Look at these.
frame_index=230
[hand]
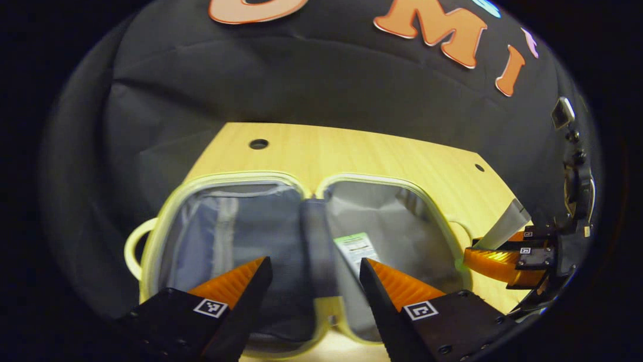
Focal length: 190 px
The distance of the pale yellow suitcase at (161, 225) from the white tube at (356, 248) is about 0.298 metres.
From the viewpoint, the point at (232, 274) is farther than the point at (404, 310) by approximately 0.039 metres.
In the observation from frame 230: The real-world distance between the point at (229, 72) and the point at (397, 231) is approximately 0.610 metres.
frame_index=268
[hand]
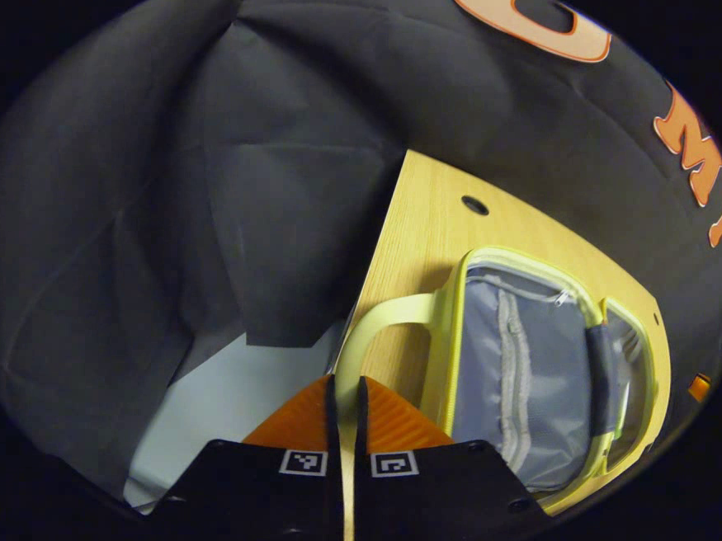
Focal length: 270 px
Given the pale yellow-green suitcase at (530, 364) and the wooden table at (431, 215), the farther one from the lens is the wooden table.
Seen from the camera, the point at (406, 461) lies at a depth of 0.062 metres.
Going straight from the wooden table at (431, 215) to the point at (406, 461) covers 0.357 metres.
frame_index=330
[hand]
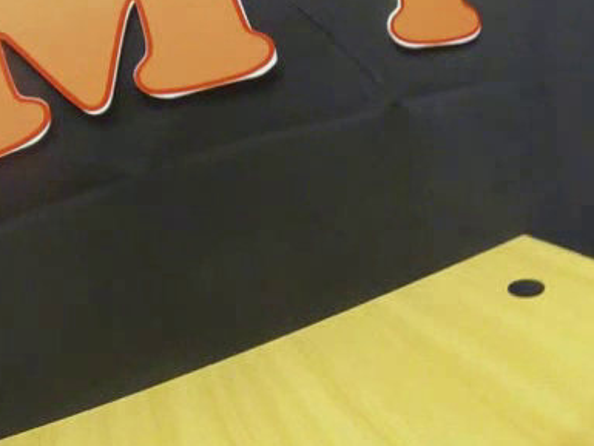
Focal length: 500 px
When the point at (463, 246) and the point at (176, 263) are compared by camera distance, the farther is the point at (463, 246).
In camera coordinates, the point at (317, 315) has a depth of 0.694 metres.
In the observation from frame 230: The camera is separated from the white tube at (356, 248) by 0.262 metres.
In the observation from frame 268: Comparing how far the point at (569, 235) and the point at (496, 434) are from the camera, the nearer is the point at (496, 434).
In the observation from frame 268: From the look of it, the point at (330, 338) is 1.047 metres from the camera.
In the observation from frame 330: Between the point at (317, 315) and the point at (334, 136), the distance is 0.289 metres.
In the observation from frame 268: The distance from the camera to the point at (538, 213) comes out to 0.502 metres.
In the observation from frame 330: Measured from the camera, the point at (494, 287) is 0.676 metres away.
